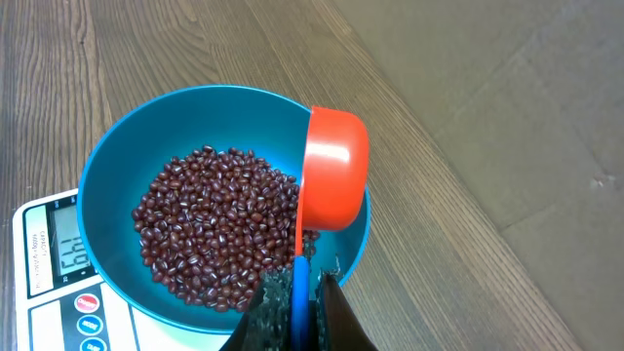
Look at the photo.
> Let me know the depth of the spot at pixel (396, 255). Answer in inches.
About 12.4 inches
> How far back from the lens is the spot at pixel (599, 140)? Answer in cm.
About 27.8 centimetres
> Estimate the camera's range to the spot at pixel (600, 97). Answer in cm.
About 27.3 centimetres
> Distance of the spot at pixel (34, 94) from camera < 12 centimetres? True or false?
False
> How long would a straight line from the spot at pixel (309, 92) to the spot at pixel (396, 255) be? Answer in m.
About 0.231 metres
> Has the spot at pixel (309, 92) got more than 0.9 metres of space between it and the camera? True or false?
False
